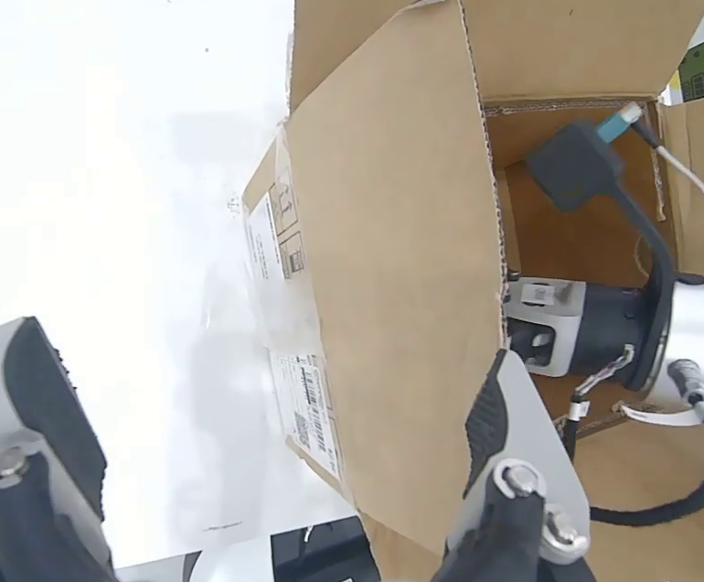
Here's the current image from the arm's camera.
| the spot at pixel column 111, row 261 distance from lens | 13.8 inches |
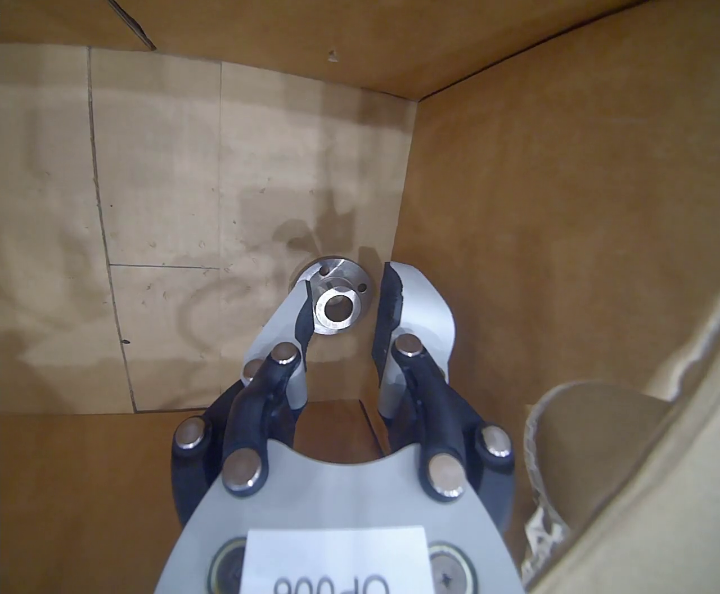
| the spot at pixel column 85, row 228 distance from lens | 5.5 inches |
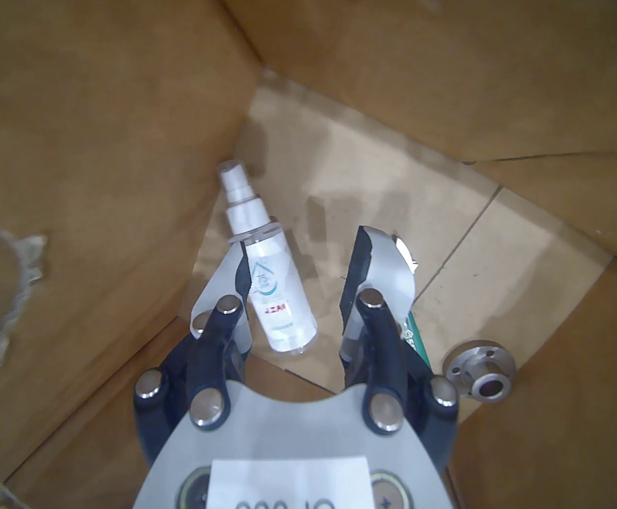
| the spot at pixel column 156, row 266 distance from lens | 5.7 inches |
